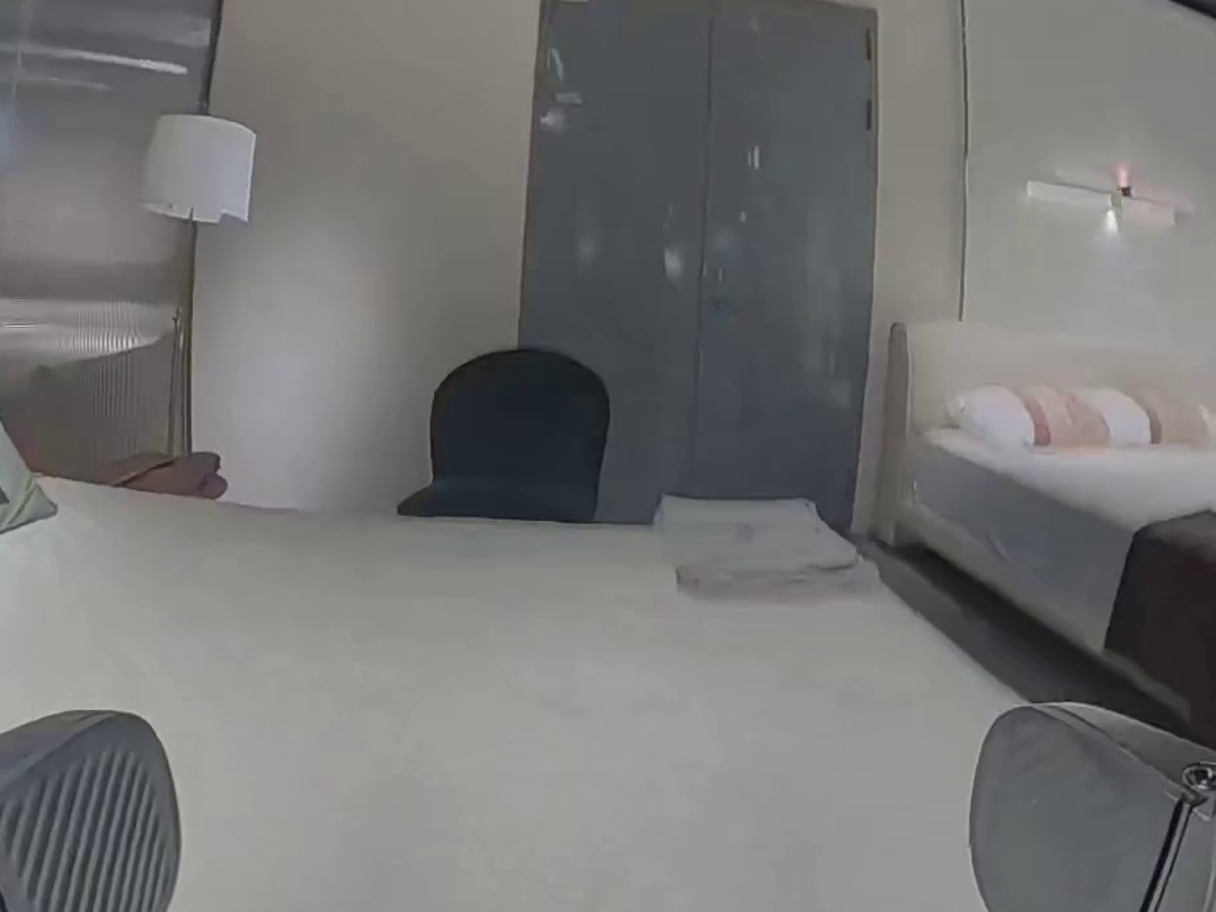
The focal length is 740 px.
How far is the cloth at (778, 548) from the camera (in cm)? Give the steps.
True size ≈ 31.2 cm
Opposite edges: (663, 545), (857, 551)
Size in pixels = √((857 − 663)² + (551 − 545)²) = 194 px
Depth = focal length × true size / size in pixels = 740 × 31.2 / 194 = 119.0 cm
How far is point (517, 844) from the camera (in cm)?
49.1
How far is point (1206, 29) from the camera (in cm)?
290.5
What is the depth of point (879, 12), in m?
2.853
